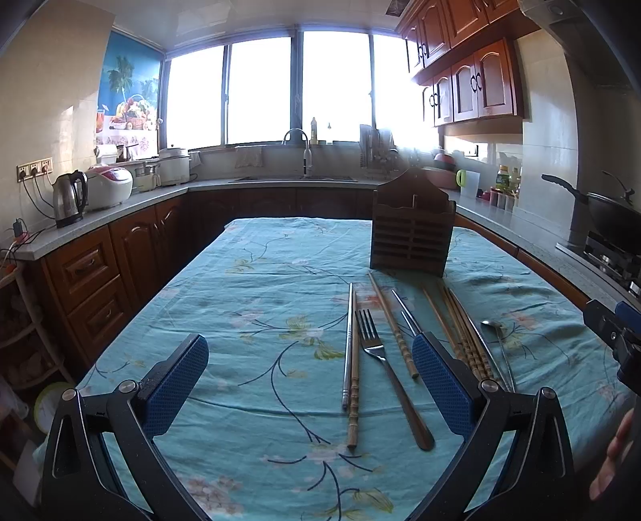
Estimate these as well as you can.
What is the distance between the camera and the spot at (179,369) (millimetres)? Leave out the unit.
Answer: 79
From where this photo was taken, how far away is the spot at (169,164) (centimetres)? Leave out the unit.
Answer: 155.2
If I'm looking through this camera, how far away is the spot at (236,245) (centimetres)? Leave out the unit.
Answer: 53.8
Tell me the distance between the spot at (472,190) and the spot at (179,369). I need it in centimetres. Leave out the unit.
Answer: 156.9
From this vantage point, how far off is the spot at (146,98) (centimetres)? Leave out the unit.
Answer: 148.6
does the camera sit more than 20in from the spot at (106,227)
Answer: Yep.
